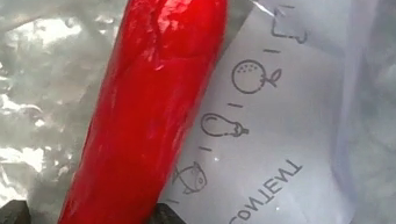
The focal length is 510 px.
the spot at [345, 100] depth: 14.9 centimeters
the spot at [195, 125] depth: 14.1 centimeters
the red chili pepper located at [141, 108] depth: 12.2 centimeters
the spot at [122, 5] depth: 14.5 centimeters
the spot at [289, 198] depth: 14.3 centimeters
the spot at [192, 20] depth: 11.9 centimeters
